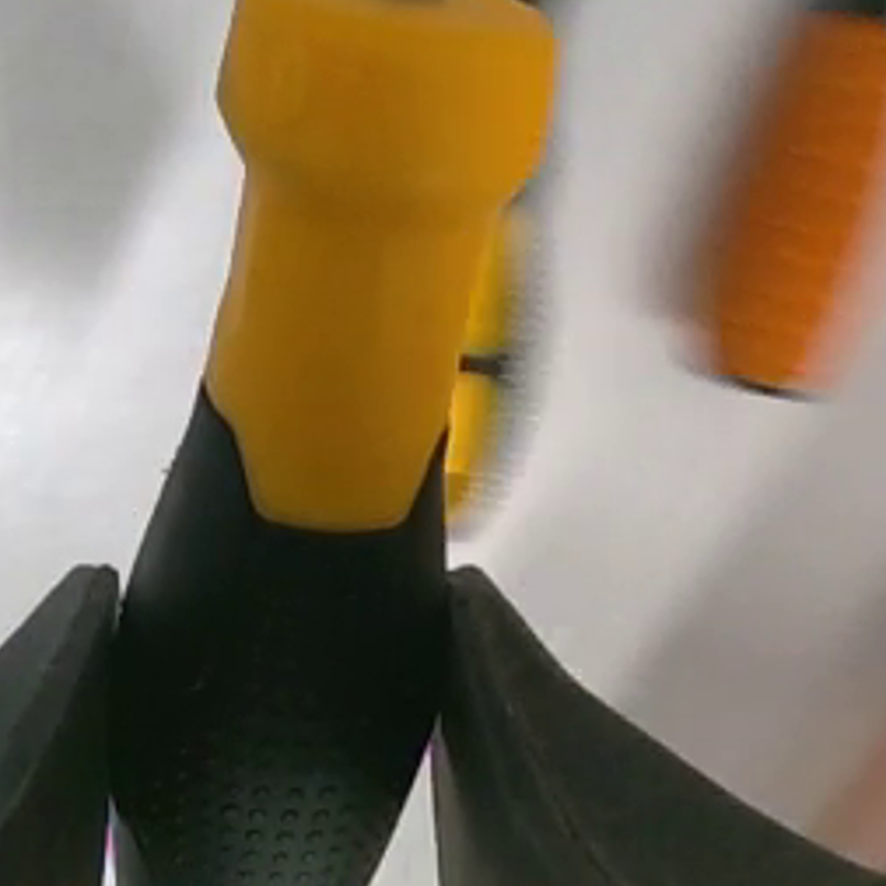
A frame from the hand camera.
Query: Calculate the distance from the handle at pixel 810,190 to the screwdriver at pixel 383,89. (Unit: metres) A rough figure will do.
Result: 0.15 metres.
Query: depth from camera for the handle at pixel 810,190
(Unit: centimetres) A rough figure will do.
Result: 22 centimetres.
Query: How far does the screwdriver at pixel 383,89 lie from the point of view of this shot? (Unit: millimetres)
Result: 97 millimetres.
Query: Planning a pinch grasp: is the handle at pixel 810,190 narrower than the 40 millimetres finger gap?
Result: Yes.
